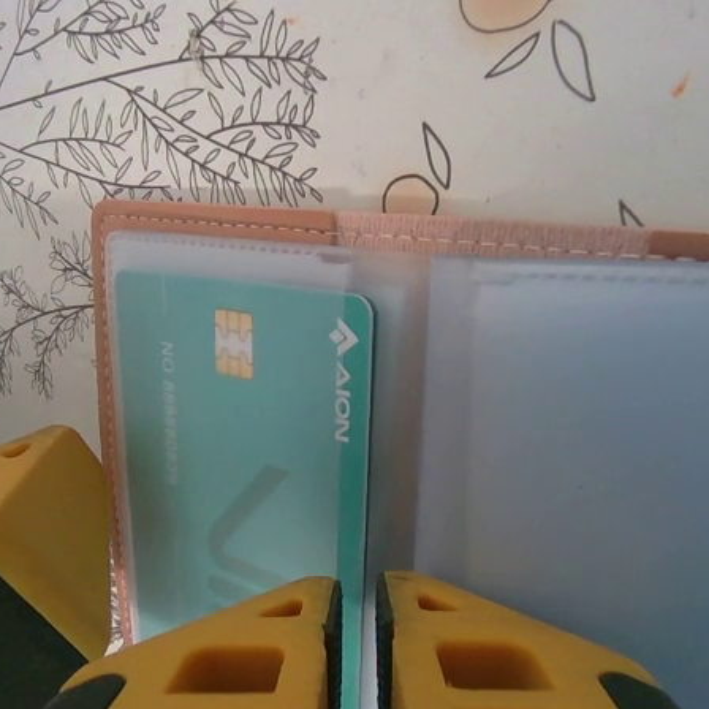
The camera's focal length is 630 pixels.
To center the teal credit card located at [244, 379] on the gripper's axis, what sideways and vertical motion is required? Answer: Left: 19 millimetres / up: 26 millimetres.
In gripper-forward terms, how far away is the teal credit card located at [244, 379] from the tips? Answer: 25 millimetres.
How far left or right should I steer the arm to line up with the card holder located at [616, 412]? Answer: Right: 32 millimetres.
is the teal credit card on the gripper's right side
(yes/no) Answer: No.
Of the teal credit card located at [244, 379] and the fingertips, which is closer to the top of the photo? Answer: The teal credit card located at [244, 379].
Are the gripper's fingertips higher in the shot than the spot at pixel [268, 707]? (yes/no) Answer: Yes.
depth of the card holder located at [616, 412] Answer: 78 millimetres.
